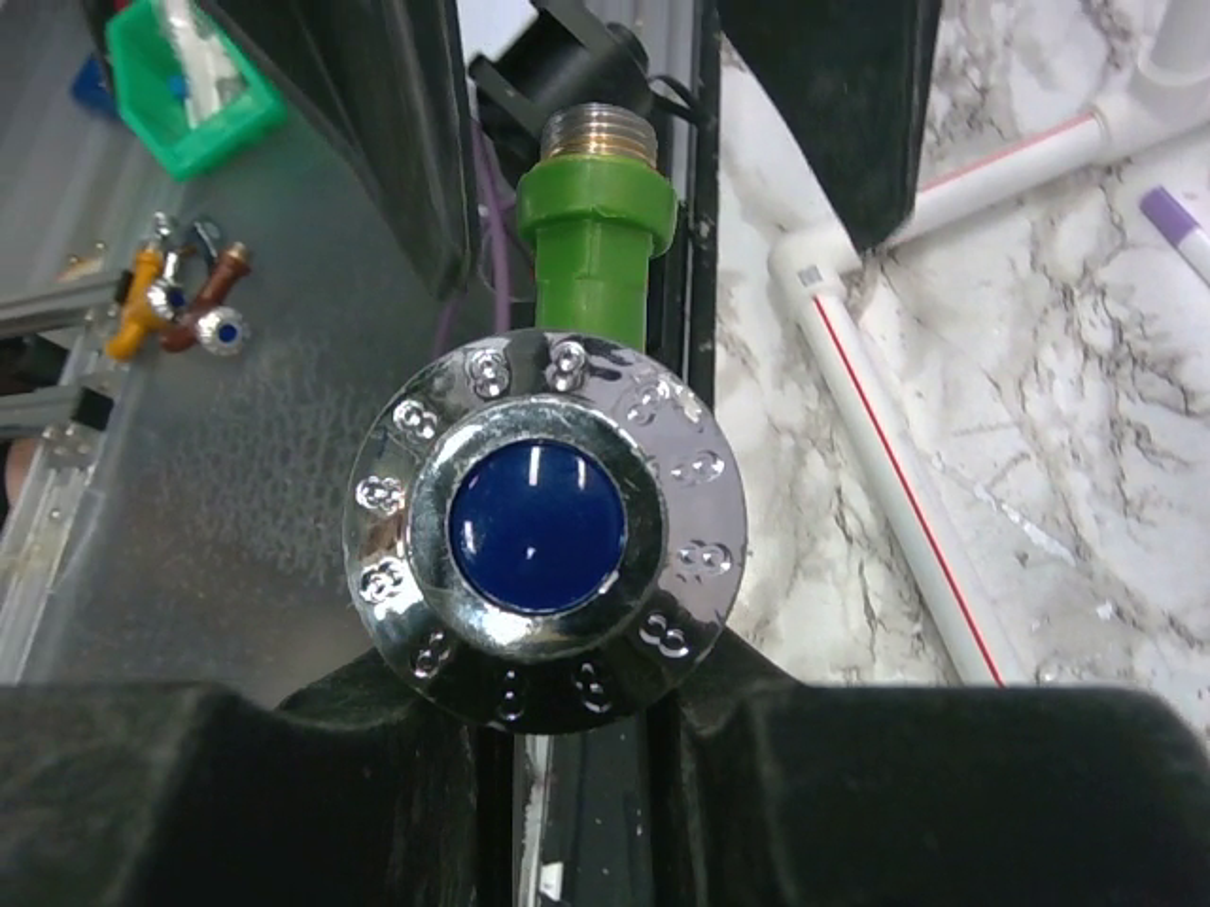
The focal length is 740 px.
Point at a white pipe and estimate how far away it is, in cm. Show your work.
Position in the image: (951, 590)
Endpoints: (869, 482), (918, 459)
Apparent span = √((918 − 869)² + (482 − 459)²) = 54 px
Physical span ≈ 2.5 cm
Distance = focal length × physical span ÷ apparent span = 740 × 2.5 ÷ 54 = 34.3 cm
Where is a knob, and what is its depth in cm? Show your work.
Position in the image: (549, 530)
Endpoints: (545, 331), (545, 732)
Apparent span = 732 − 331 = 401 px
Physical span ≈ 3.7 cm
Distance = focal length × physical span ÷ apparent span = 740 × 3.7 ÷ 401 = 6.8 cm
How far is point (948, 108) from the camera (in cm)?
43.5
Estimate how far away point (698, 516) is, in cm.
6.7
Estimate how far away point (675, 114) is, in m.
0.504
